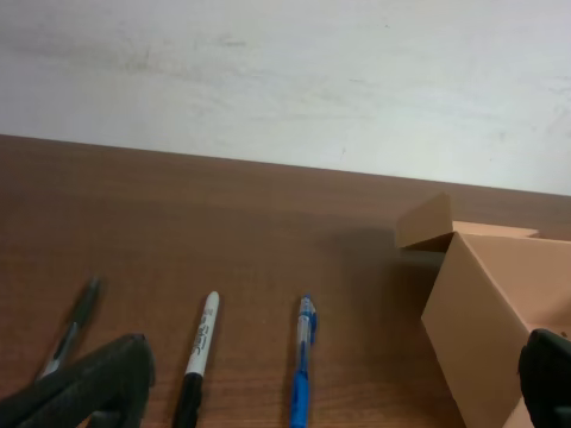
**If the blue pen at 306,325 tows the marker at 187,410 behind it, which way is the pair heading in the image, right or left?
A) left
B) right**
B)

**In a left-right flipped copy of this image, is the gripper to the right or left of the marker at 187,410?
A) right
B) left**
B)

